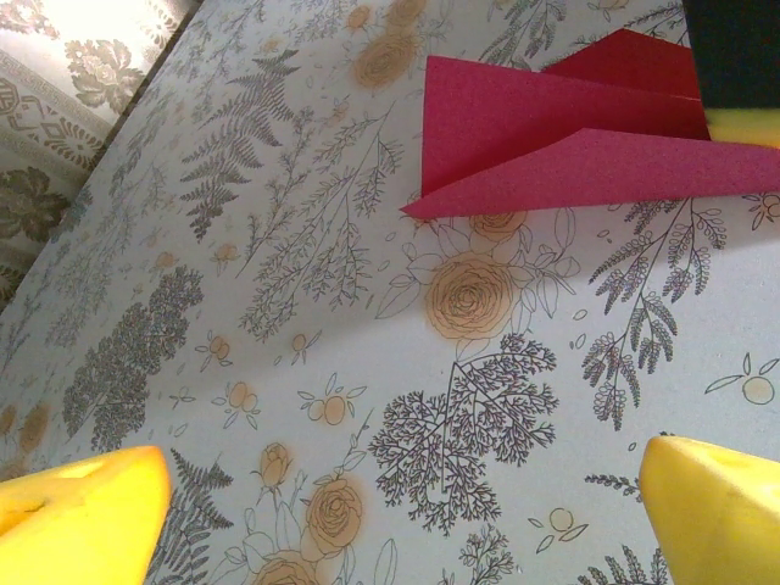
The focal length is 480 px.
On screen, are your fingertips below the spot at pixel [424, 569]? no
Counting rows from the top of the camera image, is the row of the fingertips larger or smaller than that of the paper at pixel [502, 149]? larger
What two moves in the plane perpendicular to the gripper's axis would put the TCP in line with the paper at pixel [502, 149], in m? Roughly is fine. 0.04 metres right and 0.04 metres up
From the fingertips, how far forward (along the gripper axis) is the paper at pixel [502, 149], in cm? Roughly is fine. 12 centimetres
